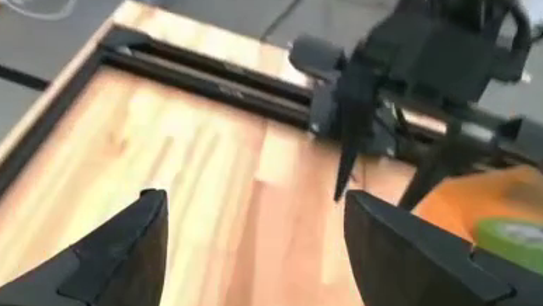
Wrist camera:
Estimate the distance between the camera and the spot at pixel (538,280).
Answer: 69 mm
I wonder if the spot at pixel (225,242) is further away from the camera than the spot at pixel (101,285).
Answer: yep
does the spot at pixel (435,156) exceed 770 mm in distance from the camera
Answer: nope
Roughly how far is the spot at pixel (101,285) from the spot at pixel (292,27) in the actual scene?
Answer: 2590 mm
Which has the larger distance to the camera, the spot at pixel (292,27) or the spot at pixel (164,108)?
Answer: the spot at pixel (292,27)
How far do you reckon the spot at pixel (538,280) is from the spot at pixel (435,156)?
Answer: 252 mm
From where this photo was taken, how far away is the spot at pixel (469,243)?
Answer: 81 mm
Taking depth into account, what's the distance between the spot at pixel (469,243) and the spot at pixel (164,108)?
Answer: 551 mm
